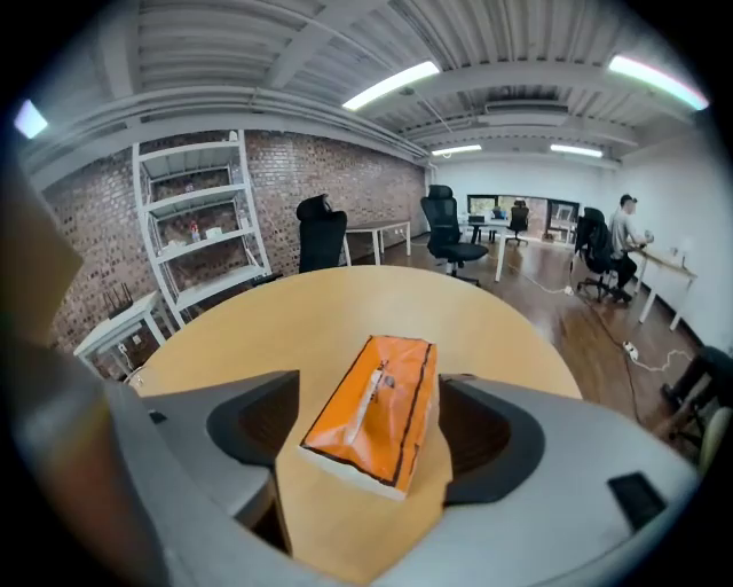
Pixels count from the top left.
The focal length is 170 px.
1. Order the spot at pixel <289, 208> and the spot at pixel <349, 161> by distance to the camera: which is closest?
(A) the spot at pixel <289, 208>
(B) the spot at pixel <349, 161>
A
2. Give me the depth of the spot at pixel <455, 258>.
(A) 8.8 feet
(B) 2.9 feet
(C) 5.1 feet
C
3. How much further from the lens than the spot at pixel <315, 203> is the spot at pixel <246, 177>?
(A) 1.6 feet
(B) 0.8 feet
B
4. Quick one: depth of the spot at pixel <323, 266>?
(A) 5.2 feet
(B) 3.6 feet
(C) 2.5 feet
B
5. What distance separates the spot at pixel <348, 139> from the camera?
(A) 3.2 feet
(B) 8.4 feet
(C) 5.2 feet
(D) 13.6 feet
B
